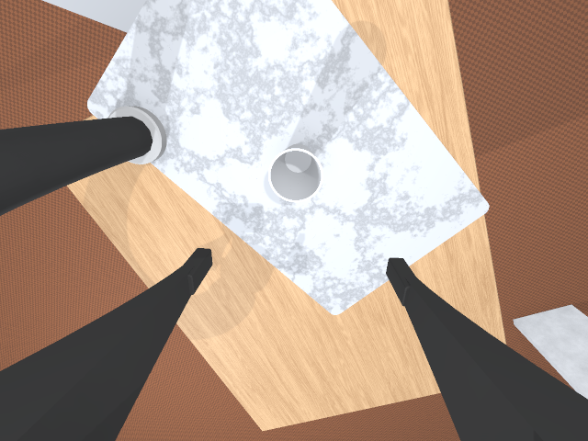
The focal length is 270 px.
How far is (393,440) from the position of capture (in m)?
2.06

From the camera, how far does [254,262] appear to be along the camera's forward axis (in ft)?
1.76

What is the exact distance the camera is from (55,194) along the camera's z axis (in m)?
1.33

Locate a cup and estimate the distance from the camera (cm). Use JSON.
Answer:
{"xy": [296, 174], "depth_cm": 44.7}

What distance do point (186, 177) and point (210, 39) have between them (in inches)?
8.54

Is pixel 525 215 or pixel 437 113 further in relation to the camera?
pixel 525 215

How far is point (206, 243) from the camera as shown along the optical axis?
0.52m

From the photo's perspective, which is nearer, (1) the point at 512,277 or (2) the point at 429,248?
(2) the point at 429,248

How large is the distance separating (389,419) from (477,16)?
2.42m

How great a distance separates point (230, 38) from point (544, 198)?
4.994ft

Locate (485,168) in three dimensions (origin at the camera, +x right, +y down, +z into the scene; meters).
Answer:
(0.856, -0.232, 1.187)

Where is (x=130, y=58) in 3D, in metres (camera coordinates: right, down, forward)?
(-0.246, -0.243, 0.398)

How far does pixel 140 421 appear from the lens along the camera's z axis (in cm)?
210.3

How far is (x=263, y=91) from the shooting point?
1.340ft

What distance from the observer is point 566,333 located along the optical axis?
1.35 m

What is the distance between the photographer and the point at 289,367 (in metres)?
0.66

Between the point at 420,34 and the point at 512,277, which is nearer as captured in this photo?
the point at 420,34

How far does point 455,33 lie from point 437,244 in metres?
0.95
